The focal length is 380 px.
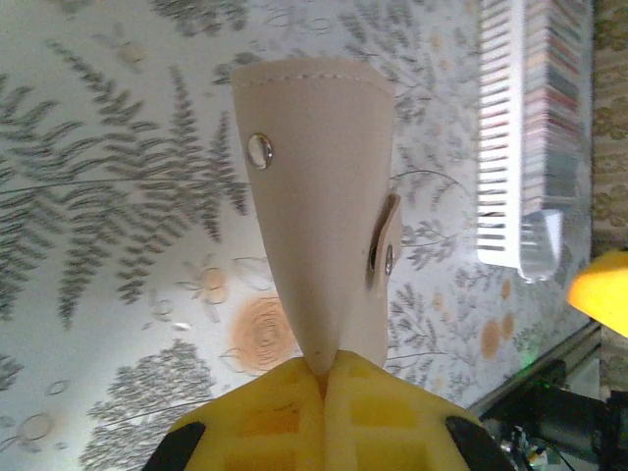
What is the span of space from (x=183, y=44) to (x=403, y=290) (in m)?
0.203

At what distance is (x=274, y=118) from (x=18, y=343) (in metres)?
0.124

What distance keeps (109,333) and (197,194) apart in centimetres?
6.7

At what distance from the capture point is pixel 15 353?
0.129m

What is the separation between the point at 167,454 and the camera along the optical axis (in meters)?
0.055

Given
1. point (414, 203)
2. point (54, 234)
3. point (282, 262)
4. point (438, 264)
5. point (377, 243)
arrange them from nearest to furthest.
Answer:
1. point (282, 262)
2. point (377, 243)
3. point (54, 234)
4. point (414, 203)
5. point (438, 264)

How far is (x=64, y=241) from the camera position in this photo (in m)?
0.138

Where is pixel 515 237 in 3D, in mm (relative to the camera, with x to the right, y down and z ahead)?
(162, 1, 310)

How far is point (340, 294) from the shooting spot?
0.286 ft

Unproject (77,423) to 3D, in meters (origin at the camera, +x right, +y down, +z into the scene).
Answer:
(-0.090, 0.070, 0.142)

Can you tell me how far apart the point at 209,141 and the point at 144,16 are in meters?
0.055

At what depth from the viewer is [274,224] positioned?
0.269 feet

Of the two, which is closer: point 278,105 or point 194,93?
point 278,105

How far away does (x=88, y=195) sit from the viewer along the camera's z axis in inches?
5.62

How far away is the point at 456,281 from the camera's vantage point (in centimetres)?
32.3

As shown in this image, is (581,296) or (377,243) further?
(581,296)

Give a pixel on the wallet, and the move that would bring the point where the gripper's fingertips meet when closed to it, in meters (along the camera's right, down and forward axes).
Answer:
(314,226), offset (-0.002, -0.036, -0.013)

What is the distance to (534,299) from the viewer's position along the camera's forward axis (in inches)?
17.41
